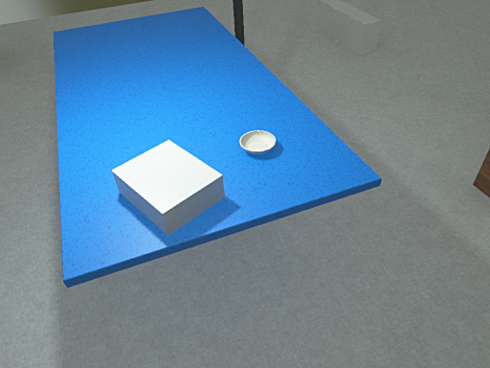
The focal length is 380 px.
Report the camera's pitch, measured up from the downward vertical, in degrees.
Roughly 48 deg
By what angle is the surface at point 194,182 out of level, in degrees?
Roughly 0 deg
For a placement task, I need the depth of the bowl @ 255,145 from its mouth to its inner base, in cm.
Roughly 2.5 centimeters
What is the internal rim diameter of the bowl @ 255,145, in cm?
Roughly 10.5 centimeters
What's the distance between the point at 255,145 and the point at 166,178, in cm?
Roughly 33.7 centimeters
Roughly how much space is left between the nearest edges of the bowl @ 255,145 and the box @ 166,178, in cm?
Roughly 16.3 centimeters
